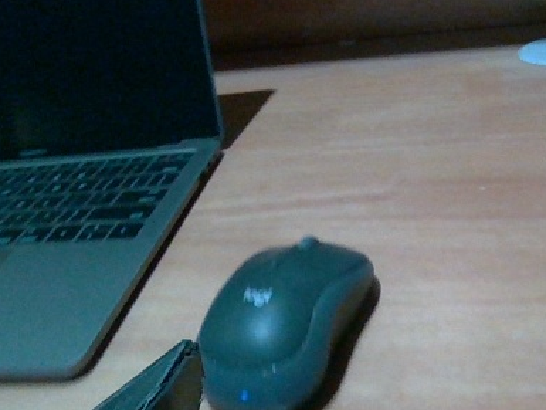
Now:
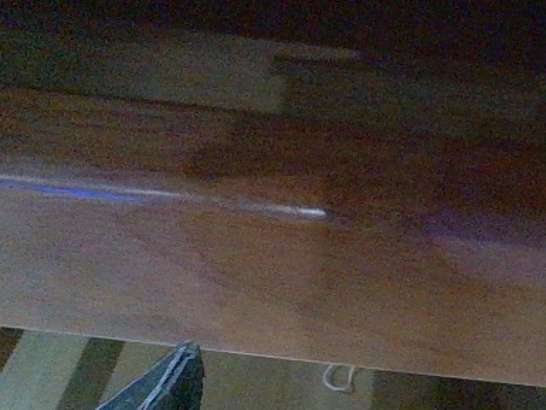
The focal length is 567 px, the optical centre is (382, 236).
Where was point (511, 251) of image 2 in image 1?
out of view
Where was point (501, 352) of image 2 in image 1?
out of view
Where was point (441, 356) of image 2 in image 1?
out of view
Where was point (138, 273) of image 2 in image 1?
out of view
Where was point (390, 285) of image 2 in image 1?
out of view
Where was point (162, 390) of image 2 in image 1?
on the gripper
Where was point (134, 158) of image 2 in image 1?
out of view
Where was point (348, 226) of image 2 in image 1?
out of view
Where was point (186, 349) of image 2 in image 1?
on the gripper
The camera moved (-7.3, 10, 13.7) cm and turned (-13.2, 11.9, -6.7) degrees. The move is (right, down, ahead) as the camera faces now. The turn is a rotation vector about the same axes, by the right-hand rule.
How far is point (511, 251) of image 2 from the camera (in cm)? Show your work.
Same point in image 1: out of view, so can't triangulate
Estimated depth ≈ 9.0 cm
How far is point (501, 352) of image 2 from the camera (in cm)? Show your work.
Same point in image 1: out of view, so can't triangulate
Estimated depth ≈ 10.8 cm
